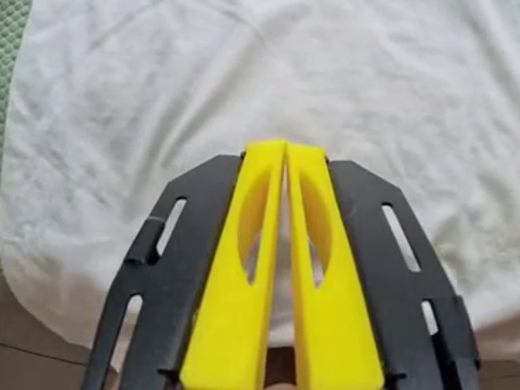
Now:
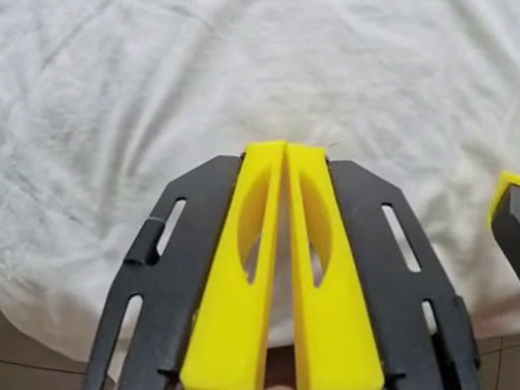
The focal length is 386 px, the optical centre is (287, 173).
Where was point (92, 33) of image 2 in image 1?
[144, 24]
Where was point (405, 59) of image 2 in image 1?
[435, 90]
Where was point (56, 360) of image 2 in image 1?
[43, 342]
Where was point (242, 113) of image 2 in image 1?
[282, 121]
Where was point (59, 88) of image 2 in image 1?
[105, 72]
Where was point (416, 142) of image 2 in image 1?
[437, 167]
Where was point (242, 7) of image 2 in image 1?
[291, 21]
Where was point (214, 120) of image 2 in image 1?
[256, 123]
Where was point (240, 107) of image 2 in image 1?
[281, 115]
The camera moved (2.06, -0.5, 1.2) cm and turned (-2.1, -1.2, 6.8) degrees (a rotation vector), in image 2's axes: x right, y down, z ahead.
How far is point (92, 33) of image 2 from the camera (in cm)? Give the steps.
Same point in image 1: (144, 24)
Lens distortion: too large to triangulate
Depth by eye: about 19.3 cm
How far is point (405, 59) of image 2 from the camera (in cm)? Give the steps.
Same point in image 1: (435, 90)
Lens distortion: too large to triangulate
Depth by eye: about 19.8 cm
